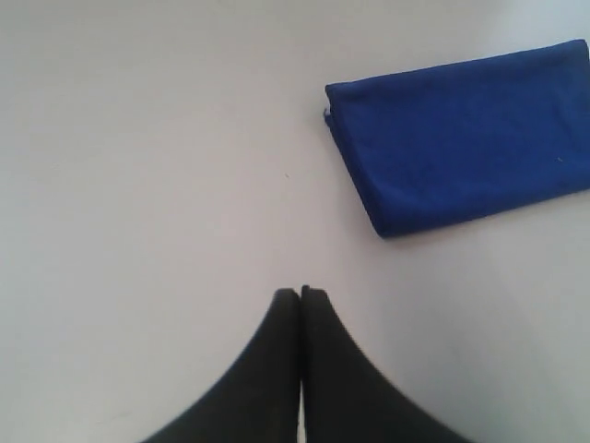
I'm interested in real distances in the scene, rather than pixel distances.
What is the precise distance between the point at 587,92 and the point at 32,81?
56.5cm

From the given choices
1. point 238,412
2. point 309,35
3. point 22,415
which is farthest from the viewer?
point 309,35

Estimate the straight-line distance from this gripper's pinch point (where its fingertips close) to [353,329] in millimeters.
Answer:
242

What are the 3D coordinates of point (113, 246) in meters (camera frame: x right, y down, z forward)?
(-0.147, 0.037, 0.374)

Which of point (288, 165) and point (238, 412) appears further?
point (288, 165)

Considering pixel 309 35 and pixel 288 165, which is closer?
pixel 288 165

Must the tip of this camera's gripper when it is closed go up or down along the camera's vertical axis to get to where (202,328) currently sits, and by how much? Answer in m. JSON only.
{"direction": "down", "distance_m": 0.063}

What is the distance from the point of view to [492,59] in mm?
478

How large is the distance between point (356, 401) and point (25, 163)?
0.432 meters

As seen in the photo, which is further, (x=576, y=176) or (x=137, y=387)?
(x=576, y=176)

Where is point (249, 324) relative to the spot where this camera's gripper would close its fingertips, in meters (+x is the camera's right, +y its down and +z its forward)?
(-0.035, 0.062, 0.225)

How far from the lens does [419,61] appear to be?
51.1 centimetres

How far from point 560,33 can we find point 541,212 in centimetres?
26.6

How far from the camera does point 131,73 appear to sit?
1.581 feet

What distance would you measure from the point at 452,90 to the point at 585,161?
138 millimetres

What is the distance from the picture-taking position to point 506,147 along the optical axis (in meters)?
0.431

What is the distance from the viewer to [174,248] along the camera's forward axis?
14.81 inches

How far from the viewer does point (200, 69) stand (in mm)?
491

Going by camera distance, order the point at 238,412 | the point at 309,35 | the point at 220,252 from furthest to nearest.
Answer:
the point at 309,35 > the point at 220,252 > the point at 238,412

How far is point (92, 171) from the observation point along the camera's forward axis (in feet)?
1.357

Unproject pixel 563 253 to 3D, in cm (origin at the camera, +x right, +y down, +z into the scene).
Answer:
(23.2, 4.5, 39.4)

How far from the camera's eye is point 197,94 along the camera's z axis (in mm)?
471

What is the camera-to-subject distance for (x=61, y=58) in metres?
0.487

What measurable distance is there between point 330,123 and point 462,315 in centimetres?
21.4

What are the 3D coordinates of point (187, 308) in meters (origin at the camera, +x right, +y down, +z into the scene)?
(-0.081, 0.082, 0.349)

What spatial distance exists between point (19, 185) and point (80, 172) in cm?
5.0

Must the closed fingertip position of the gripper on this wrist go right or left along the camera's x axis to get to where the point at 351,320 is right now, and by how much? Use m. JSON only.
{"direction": "right", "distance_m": 0.043}
